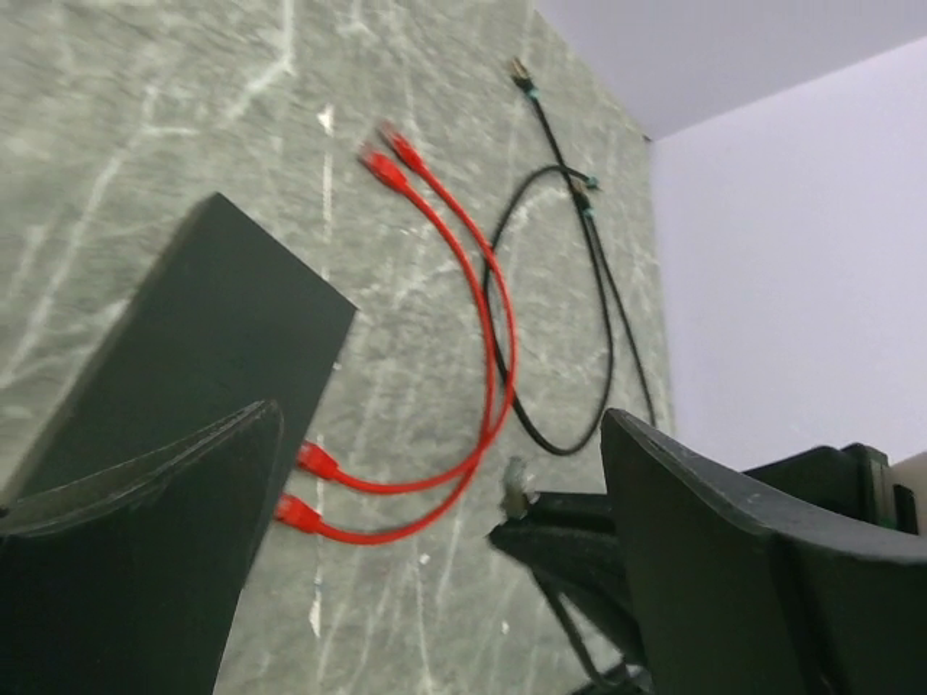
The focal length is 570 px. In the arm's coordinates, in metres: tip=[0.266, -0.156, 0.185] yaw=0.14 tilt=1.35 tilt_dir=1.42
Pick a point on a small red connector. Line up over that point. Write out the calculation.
Small red connector: at (313, 459)
Going straight down, the gripper lands at: (147, 463)
Error right in the picture ≈ 0.077 m
Error up in the picture ≈ 0.009 m
Picture right, in the arm's axes = (cos(yaw), sin(yaw)) = (cos(0.14), sin(0.14)) = (0.990, 0.140)
Picture up, in the arm's axes = (-sin(yaw), cos(yaw)) = (-0.140, 0.990)
Move = error right * picture right + error up * picture up = 0.077 * (0.990, 0.140) + 0.009 * (-0.140, 0.990) = (0.075, 0.020) m
Goal = tip + move = (0.266, -0.156) + (0.075, 0.020) = (0.341, -0.136) m
Distance to move = sqrt(0.075^2 + 0.020^2) = 0.078 m
Lined up to begin with (within 0.02 m)? 0.078 >= 0.02, so no
